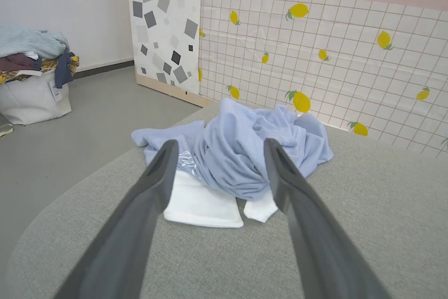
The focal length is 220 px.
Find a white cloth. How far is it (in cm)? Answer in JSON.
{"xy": [260, 209], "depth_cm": 24.7}
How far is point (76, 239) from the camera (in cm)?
23.8
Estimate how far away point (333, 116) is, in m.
0.920
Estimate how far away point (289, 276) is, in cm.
19.9
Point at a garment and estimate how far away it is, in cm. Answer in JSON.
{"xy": [220, 148], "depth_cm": 25.5}
